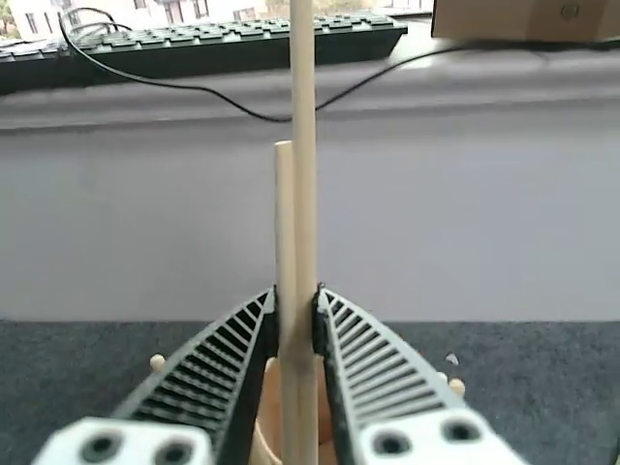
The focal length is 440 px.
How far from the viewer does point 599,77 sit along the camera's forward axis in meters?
0.32

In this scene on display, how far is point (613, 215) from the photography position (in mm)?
406

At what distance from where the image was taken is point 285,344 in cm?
12.9

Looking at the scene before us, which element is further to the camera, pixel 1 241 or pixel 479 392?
pixel 1 241

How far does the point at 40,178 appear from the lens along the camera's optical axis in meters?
0.41

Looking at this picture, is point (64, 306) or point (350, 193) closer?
point (350, 193)

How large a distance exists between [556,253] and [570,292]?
1.90 inches

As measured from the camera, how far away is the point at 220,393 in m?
0.09

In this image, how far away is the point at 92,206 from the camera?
42.6cm

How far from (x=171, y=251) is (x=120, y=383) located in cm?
13.5

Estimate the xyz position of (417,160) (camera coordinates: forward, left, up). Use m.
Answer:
(0.383, -0.094, 0.064)

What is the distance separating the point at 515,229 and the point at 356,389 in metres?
0.39

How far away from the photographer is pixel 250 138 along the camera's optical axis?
14.66 inches

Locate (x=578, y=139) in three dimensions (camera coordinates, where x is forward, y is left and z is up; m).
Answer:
(0.366, -0.225, 0.078)

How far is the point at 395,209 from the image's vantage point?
1.360 ft

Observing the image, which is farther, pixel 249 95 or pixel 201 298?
pixel 201 298

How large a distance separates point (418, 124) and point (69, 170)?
1.037 feet
